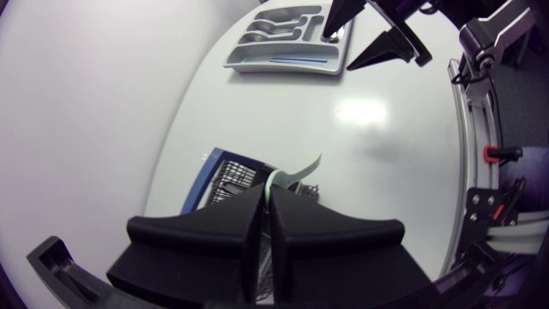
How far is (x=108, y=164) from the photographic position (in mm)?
504

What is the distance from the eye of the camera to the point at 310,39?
1.599 feet

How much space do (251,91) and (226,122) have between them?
0.114m

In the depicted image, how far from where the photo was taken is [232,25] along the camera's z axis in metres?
0.919

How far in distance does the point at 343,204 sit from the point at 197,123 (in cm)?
50.1

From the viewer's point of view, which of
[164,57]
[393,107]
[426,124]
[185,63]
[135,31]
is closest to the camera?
[426,124]

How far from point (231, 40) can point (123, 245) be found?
0.952m

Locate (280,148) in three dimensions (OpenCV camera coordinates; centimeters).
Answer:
(3.2, 1.9, 42.5)

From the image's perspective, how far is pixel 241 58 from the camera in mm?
608

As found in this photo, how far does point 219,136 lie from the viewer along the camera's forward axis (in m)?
0.536

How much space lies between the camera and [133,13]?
18.83 inches

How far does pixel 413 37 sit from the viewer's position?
13.6 centimetres

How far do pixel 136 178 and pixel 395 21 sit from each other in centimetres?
81.9

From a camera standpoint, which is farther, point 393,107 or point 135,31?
point 135,31

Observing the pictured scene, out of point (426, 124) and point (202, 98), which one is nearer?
point (426, 124)

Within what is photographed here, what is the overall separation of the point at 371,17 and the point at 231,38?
0.560 m

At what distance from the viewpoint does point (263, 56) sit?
570mm

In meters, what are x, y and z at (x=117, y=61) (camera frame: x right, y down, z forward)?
(-0.515, -0.272, 0.484)

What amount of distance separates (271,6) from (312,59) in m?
0.456

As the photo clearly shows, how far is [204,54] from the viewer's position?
31.84 inches

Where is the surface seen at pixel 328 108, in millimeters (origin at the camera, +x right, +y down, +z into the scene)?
(135, -68, 401)

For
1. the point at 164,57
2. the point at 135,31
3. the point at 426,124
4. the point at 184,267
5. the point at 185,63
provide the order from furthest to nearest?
the point at 185,63
the point at 164,57
the point at 135,31
the point at 426,124
the point at 184,267

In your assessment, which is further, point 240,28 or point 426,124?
point 240,28
